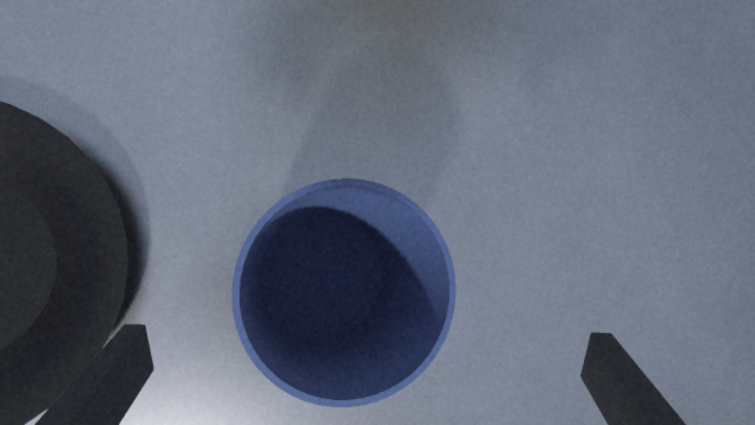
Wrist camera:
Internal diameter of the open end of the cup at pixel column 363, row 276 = 67mm
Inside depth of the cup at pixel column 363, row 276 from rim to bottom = 88mm
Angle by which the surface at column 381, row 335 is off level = 88°
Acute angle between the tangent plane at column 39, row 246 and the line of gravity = 90°
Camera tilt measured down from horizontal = 77°
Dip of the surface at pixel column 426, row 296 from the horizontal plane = 90°
